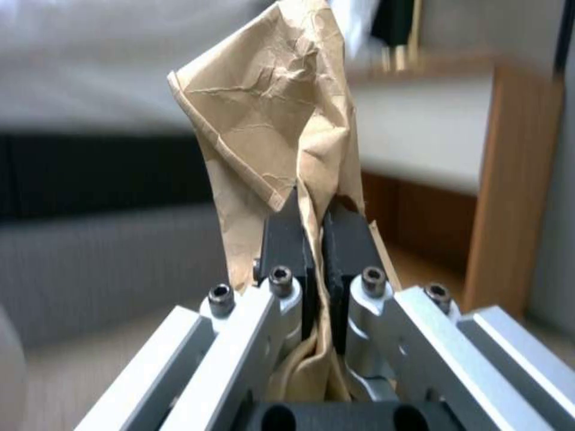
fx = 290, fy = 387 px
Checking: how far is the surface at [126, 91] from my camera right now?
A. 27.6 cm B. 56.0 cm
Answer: B.
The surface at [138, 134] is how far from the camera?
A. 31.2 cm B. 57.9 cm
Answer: B.
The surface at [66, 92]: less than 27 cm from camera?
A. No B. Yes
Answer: A.
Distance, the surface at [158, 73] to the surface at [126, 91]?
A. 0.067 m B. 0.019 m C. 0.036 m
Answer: A.
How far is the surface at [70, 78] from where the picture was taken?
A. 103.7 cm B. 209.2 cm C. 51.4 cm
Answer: C.
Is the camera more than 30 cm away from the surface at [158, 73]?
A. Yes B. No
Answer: A.
